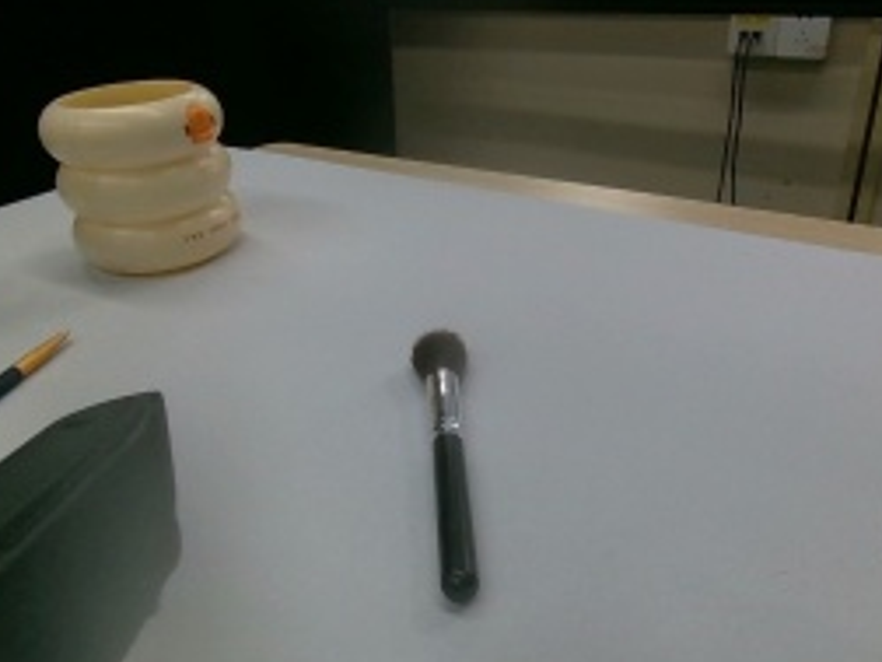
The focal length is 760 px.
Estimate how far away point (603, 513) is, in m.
0.26
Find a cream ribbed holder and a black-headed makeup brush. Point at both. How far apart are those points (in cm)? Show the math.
Cream ribbed holder: at (127, 134), depth ~ 41.3 cm
Black-headed makeup brush: at (435, 348), depth ~ 33.4 cm
Gap across the image ~ 20.8 cm
Depth gap = 41.3 - 33.4 = 7.9 cm
Straight-line distance = sqrt(gap across the image**2 + depth gap**2) = sqrt(20.8**2 + 7.9**2) = 22.2 cm
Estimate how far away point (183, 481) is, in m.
0.29
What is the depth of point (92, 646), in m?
0.07
